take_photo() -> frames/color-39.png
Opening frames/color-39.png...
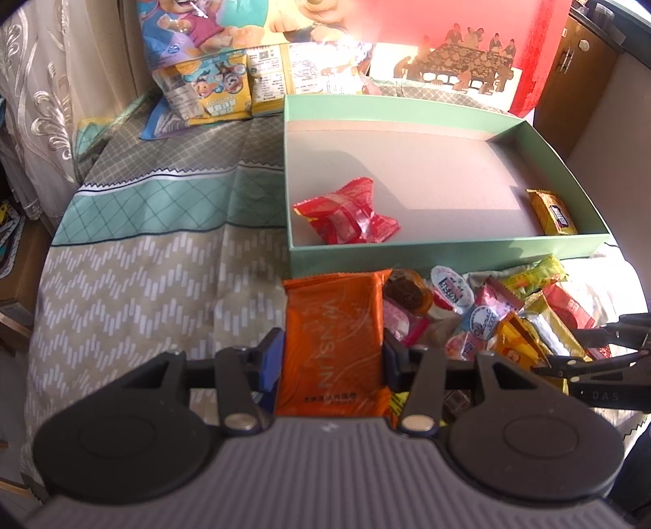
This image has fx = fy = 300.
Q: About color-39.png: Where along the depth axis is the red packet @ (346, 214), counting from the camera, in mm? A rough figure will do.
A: Around 246 millimeters
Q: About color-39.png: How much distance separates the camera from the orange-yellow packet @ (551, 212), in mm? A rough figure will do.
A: Around 298 millimeters
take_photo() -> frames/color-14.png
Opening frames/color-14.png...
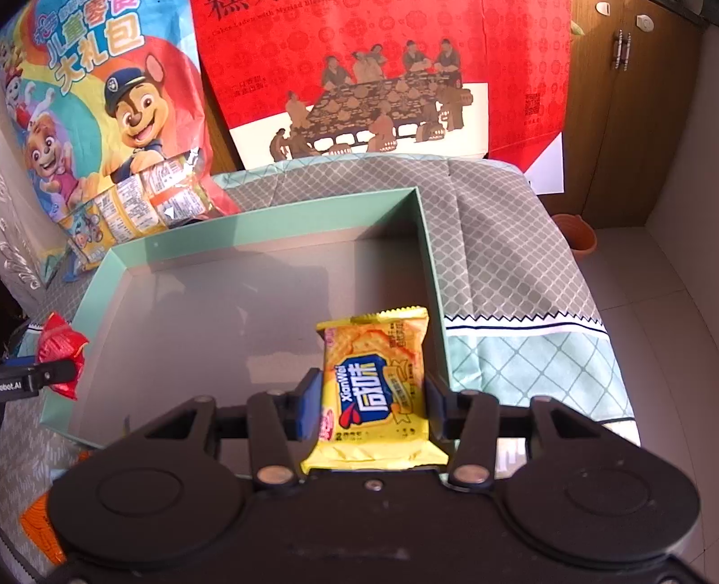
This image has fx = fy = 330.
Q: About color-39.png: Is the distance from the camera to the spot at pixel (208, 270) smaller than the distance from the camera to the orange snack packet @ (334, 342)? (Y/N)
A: N
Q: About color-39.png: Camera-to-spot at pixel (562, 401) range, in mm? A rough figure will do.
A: Around 54 millimeters
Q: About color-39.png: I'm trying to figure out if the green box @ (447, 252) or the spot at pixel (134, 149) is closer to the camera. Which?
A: The green box @ (447, 252)
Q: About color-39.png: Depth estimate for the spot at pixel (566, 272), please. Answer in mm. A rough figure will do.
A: Around 259 millimeters
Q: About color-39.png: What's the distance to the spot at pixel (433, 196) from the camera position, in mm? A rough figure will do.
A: Around 317 millimeters
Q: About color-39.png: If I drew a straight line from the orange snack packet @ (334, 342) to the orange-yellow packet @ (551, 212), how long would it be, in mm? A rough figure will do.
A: Around 337 millimeters
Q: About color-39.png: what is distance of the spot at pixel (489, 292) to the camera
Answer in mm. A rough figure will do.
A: Around 213 millimeters
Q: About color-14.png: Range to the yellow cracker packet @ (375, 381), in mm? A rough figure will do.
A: Around 125 millimeters
